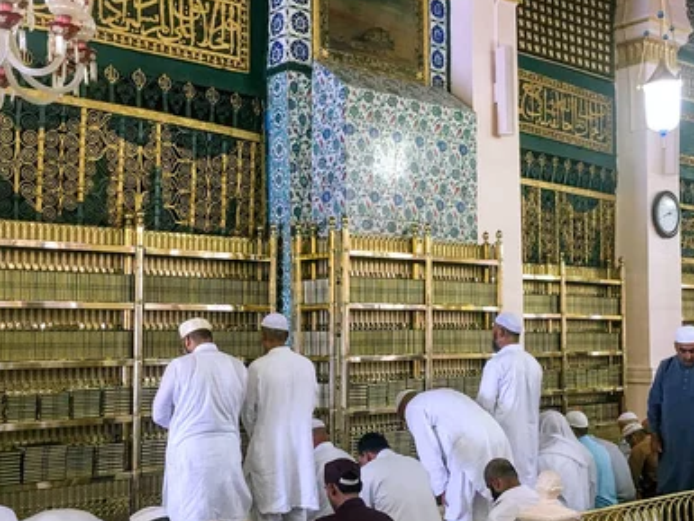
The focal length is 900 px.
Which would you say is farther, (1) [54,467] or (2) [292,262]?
(2) [292,262]

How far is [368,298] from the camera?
559cm

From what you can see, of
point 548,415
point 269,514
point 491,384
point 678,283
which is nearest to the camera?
point 269,514

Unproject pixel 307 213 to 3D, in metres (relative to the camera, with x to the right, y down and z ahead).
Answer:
(-0.25, -0.29, 5.67)

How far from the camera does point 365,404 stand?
5.55m

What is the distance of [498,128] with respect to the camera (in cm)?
647

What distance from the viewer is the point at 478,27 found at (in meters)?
6.47

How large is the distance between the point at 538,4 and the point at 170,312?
13.8 feet

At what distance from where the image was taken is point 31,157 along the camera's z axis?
4.86 m

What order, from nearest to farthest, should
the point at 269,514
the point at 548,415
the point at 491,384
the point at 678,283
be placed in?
the point at 269,514
the point at 491,384
the point at 548,415
the point at 678,283

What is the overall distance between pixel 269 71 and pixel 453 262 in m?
1.74

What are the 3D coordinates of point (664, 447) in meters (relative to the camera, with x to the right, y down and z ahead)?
(1.74, 1.03, 4.88)

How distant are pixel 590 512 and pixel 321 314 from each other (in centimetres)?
229

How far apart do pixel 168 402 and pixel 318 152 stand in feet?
7.40

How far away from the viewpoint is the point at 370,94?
565 cm

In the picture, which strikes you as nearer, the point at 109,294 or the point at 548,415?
the point at 109,294

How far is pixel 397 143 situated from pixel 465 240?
0.90 m

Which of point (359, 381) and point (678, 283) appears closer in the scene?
point (359, 381)

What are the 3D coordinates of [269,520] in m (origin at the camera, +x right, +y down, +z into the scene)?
(-0.36, 1.22, 4.20)

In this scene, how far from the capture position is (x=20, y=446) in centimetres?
460

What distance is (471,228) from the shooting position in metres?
6.29

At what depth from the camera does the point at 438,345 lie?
5995 mm

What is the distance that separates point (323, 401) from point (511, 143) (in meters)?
2.44
